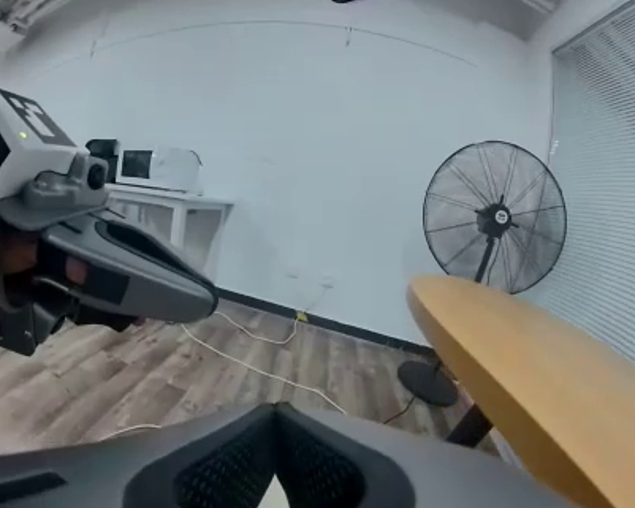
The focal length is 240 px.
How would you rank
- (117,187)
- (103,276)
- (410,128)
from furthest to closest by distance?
(410,128) → (117,187) → (103,276)

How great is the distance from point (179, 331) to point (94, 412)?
0.712m

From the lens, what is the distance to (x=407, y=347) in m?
1.797

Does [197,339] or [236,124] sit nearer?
[197,339]

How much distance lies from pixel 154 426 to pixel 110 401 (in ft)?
0.786

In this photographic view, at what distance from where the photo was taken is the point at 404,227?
1.688m

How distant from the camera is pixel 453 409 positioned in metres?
1.207

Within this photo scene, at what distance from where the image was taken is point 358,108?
1.584 metres

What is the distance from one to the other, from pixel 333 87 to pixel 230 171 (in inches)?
37.31

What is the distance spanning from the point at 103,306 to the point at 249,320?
5.414 ft

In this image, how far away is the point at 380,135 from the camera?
5.266 ft

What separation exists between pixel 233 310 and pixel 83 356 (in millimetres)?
1061

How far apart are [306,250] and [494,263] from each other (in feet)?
3.943

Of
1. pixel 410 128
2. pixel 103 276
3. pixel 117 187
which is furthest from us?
pixel 410 128

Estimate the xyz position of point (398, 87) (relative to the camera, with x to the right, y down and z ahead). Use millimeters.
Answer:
(587, -1153, 1542)

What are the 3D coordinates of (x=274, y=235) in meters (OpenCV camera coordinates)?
(-0.311, -0.144, 1.760)

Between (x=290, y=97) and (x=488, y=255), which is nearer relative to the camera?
(x=488, y=255)

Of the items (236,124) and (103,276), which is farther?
(236,124)

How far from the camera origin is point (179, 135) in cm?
166.7

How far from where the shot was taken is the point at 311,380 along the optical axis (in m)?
1.188

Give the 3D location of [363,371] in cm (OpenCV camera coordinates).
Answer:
(30.6, 71.9, 140.1)

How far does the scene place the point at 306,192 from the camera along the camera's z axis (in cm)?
169.9

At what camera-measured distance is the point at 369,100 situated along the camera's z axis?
1569mm
